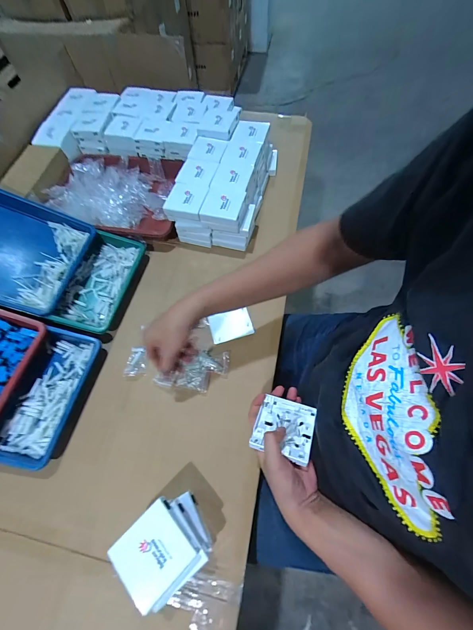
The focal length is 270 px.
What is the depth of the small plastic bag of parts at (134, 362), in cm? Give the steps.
Opposite edges: (143, 346), (132, 378)
True span ≈ 6.7 cm
Span in pixels = sqrt((143 - 132)^2 + (378 - 346)^2) = 34 px
Depth = focal length * true span / span in pixels = 270 * 6.7 / 34 = 53.2 cm
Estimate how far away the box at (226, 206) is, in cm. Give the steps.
Opposite edges: (200, 209), (247, 209)
True span ≈ 10.4 cm
Span in pixels = 247 - 200 = 47 px
Depth = focal length * true span / span in pixels = 270 * 10.4 / 47 = 59.7 cm
